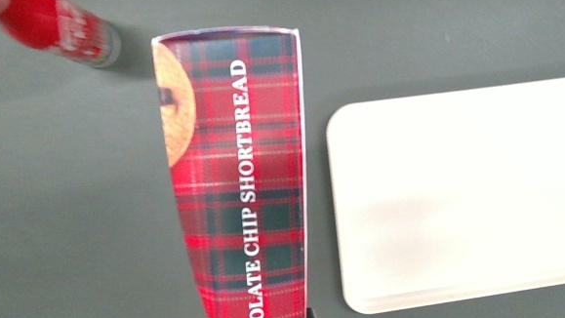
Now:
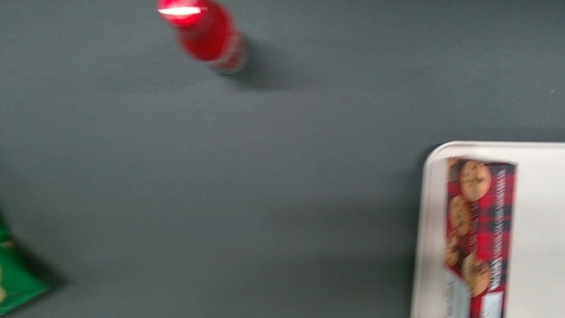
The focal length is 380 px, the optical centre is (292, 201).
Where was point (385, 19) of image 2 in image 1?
out of view
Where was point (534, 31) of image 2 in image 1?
out of view
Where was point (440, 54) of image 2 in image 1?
[325, 15]
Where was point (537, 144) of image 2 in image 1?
[441, 96]
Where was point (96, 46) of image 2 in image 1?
out of view
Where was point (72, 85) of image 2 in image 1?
out of view
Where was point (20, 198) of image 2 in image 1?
out of view
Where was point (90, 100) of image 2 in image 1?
out of view
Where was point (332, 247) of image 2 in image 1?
hidden
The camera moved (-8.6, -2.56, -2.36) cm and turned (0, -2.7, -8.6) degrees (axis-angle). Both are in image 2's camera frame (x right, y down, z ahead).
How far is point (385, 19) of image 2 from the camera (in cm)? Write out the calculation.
Same point in image 1: out of view, so can't triangulate
Depth ~ 42.7 cm
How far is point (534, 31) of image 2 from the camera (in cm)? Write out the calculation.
Same point in image 1: out of view, so can't triangulate
Depth ~ 43.2 cm
